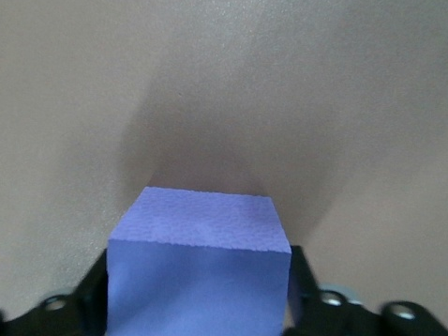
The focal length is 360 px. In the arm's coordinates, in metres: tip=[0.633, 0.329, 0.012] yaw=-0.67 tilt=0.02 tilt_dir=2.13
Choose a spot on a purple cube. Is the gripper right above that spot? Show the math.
Purple cube: at (196, 271)
Going straight down, the gripper lands at: (203, 259)
Gap right in the picture ~ 0.001 m
Gap up in the picture ~ 0.019 m (measured in the arm's xy plane; from this camera angle, the point appears below the landing spot)
Picture right, in the arm's axes = (cos(yaw), sin(yaw)) = (cos(-0.67), sin(-0.67)) = (0.784, -0.621)
Picture up, in the arm's axes = (-sin(yaw), cos(yaw)) = (0.621, 0.784)
Move = gap right * picture right + gap up * picture up = 0.001 * (0.784, -0.621) + 0.019 * (0.621, 0.784) = (0.013, 0.014) m
Goal = tip + move = (0.633, 0.329) + (0.013, 0.014) = (0.646, 0.343) m
Distance to move = sqrt(0.013**2 + 0.014**2) = 0.019 m
Lined up (within 0.02 m)? 0.019 < 0.02, so yes
